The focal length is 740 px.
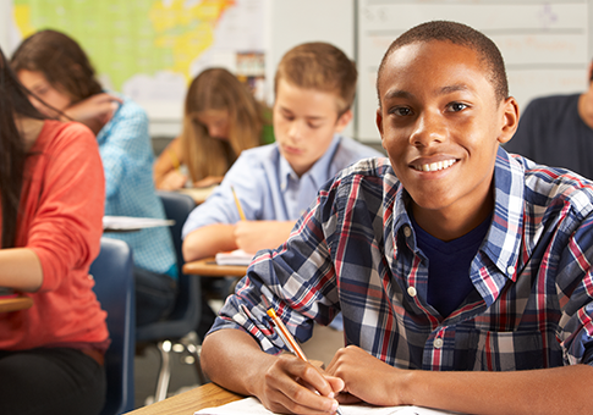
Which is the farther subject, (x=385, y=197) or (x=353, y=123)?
(x=353, y=123)

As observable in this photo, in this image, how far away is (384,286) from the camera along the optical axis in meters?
1.10

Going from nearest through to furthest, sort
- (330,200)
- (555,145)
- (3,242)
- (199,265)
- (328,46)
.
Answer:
1. (330,200)
2. (3,242)
3. (199,265)
4. (328,46)
5. (555,145)

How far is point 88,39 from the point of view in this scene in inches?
185

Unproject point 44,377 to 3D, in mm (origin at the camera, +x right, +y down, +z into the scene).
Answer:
(-490, 332, 1439)

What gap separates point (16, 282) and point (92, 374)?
9.6 inches

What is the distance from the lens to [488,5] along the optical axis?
4325 mm

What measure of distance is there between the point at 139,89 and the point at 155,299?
247cm

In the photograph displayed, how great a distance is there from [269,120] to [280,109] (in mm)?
1519

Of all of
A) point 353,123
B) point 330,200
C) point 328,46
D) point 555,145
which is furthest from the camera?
point 353,123

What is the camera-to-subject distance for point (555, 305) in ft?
3.21

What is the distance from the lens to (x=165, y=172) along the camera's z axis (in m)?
4.11

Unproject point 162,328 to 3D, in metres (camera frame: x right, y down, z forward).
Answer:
(-0.45, 0.41, 2.48)

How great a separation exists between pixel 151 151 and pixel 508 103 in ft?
6.73

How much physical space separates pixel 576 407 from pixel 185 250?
1523 millimetres

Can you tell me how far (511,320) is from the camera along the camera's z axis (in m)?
1.00

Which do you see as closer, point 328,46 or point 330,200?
point 330,200

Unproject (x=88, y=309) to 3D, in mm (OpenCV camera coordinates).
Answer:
(-461, 227, 1643)

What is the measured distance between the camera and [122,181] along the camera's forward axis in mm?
2724

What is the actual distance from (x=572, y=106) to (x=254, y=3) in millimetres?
2055

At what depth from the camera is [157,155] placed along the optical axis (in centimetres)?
465

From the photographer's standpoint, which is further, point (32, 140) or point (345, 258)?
point (32, 140)

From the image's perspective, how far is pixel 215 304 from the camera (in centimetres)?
293
